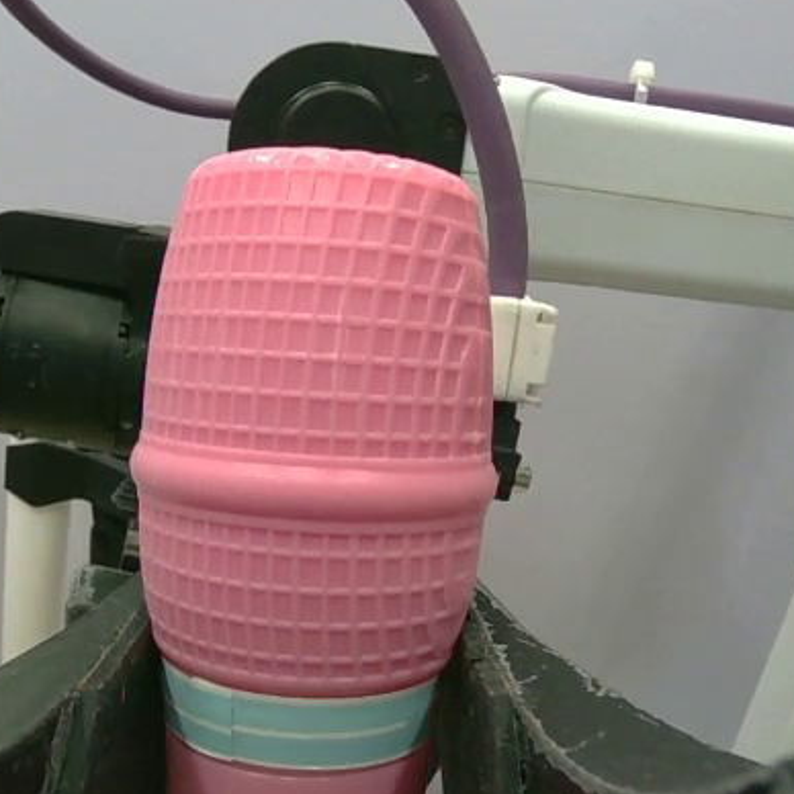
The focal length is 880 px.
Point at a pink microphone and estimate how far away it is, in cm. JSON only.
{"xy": [312, 451], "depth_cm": 9.6}
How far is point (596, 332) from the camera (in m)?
0.598
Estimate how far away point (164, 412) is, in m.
0.104
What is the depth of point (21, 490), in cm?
46.3
